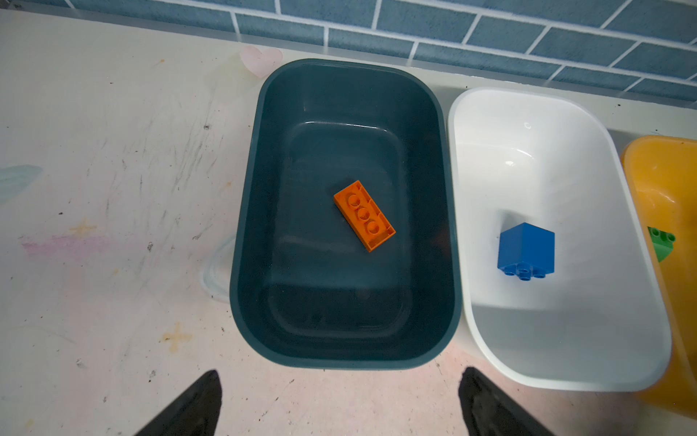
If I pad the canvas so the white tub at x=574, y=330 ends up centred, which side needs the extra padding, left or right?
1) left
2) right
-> 2)
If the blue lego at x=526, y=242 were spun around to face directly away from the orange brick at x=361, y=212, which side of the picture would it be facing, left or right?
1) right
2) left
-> 1)
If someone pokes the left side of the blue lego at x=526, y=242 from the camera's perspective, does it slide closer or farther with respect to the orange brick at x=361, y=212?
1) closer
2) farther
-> 2)
